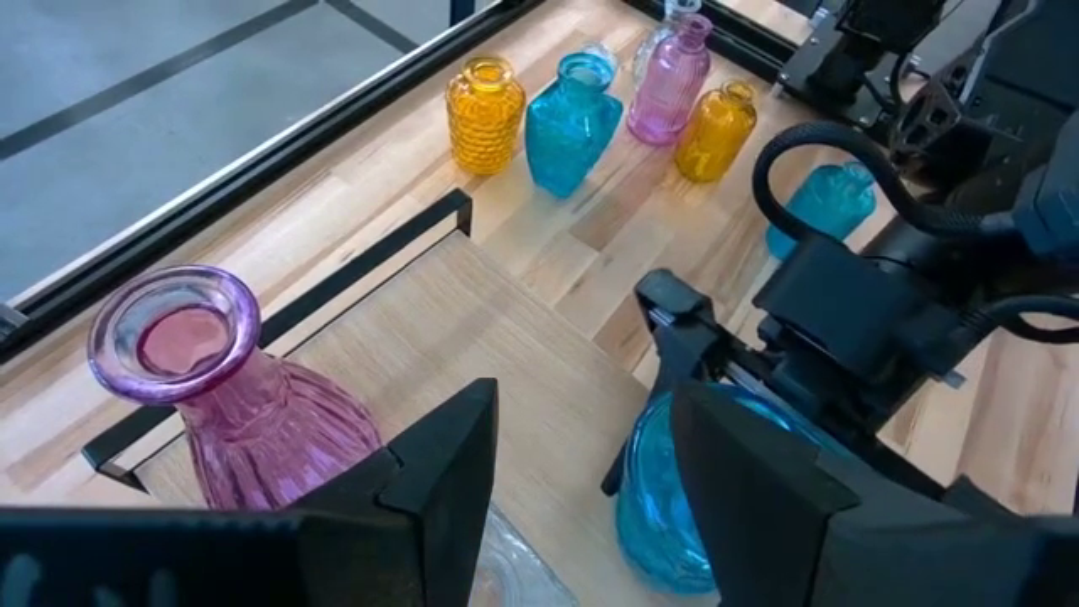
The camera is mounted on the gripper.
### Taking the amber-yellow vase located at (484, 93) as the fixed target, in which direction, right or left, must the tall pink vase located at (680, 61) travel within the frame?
left

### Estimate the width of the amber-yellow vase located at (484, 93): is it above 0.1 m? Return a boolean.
false

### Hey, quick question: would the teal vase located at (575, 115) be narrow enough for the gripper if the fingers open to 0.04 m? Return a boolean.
false

